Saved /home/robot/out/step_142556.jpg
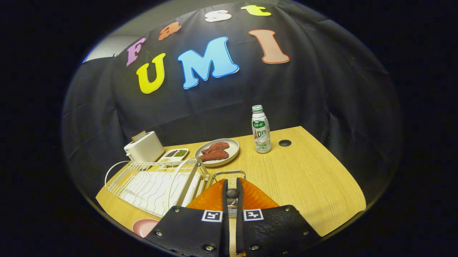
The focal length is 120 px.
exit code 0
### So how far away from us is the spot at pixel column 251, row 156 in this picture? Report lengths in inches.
Somewhere near 15.8 inches.

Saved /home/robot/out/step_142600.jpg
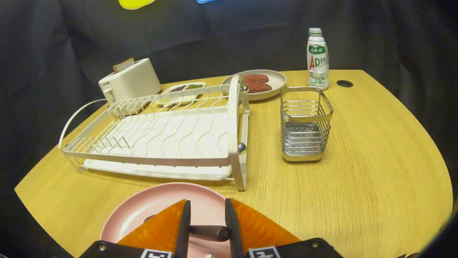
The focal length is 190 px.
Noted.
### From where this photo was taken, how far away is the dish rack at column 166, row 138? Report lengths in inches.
About 15.2 inches.

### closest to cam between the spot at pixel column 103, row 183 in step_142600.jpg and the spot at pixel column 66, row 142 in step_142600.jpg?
The nearer one is the spot at pixel column 103, row 183 in step_142600.jpg.

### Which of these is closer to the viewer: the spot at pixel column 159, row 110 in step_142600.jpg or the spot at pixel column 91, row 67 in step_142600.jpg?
The spot at pixel column 159, row 110 in step_142600.jpg is closer.

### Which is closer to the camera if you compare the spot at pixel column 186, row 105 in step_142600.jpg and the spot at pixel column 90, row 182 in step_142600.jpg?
That's the spot at pixel column 90, row 182 in step_142600.jpg.

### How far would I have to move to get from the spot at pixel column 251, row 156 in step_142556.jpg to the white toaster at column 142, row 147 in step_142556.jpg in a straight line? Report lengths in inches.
I'd say 20.0 inches.

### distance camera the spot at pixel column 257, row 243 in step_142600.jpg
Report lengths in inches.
It's 3.1 inches away.

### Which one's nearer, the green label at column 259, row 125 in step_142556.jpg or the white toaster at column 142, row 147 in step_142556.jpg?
Looks like the green label.

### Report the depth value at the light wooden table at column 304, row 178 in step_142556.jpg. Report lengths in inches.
9.3 inches, roughly.

